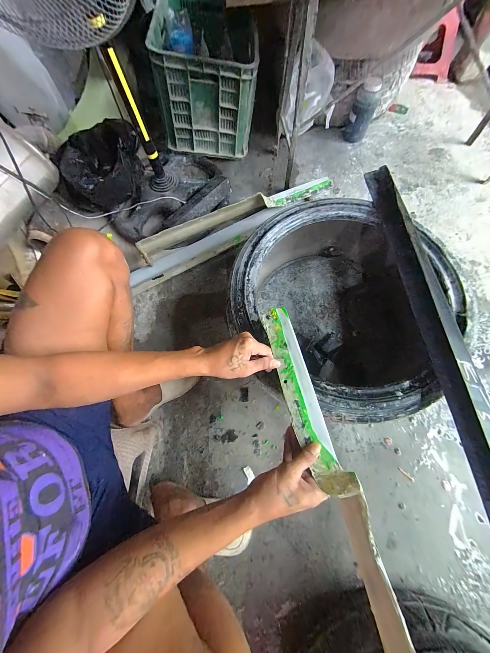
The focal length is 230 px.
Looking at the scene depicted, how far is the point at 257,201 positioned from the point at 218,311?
420mm

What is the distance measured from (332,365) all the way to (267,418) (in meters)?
0.265

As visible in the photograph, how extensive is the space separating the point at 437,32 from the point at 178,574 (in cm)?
203.7

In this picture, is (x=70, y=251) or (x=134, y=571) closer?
(x=134, y=571)

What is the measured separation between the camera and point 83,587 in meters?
0.272

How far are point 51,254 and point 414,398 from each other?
2.350 ft

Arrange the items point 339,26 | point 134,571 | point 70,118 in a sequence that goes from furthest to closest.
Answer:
point 70,118
point 339,26
point 134,571

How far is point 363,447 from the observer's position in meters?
0.650

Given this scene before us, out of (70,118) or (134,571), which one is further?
(70,118)

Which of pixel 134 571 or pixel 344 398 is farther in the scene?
pixel 344 398

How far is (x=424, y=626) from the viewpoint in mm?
439

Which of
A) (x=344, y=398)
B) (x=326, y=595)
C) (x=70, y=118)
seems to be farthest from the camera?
(x=70, y=118)

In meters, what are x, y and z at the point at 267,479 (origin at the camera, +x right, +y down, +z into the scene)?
(0.032, 0.221, 0.328)

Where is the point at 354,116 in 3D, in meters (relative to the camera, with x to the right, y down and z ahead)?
(0.443, -0.852, 0.925)

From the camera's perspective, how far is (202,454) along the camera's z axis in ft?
2.139

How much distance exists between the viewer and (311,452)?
1.150 ft

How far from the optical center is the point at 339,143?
1.017 meters

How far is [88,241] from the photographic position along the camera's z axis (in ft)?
1.247

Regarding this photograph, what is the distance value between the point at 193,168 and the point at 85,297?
2.979ft

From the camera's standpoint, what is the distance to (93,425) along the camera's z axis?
43.0cm

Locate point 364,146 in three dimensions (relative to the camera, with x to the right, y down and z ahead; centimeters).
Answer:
(53.5, -80.5, 101.8)

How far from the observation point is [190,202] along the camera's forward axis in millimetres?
842

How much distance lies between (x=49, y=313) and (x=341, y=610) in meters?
0.859
